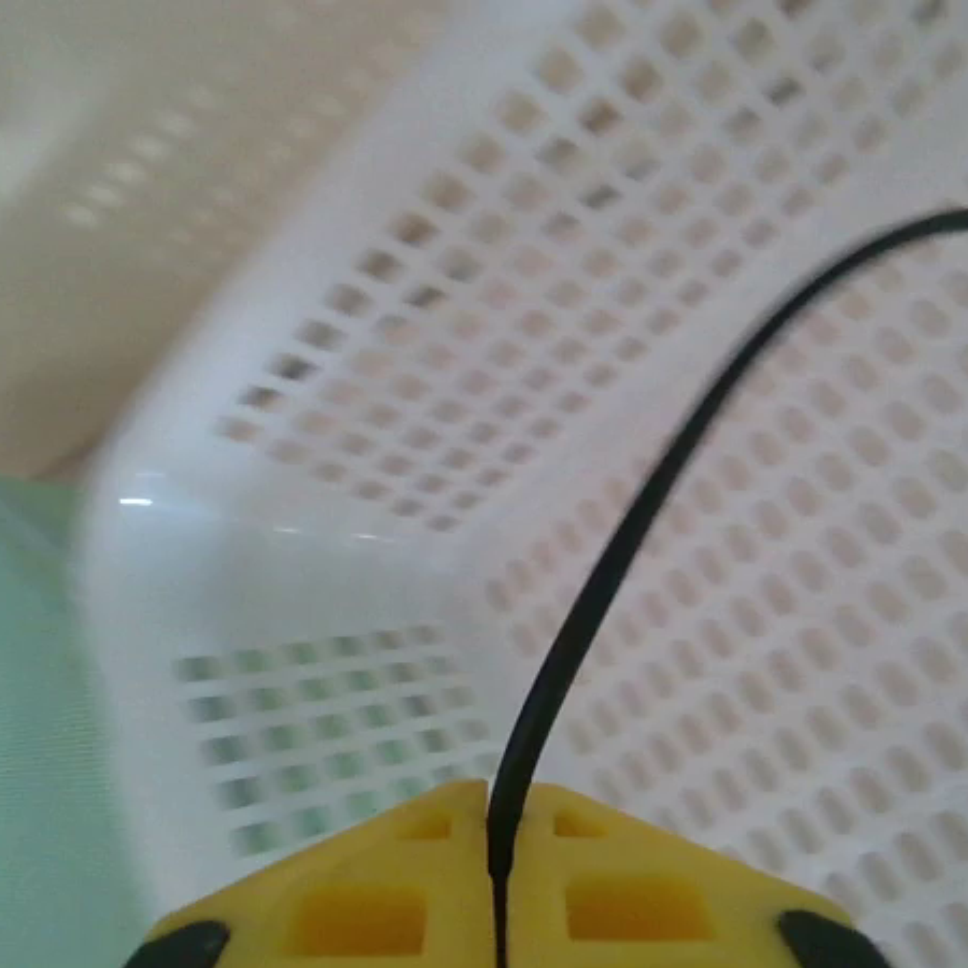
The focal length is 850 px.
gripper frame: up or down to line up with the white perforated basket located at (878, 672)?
Down.
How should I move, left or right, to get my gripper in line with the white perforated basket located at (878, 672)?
Right.
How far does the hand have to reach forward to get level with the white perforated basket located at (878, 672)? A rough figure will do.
Around 9 cm.
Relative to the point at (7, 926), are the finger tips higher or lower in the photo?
Higher.
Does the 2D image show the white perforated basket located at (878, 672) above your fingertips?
Yes.
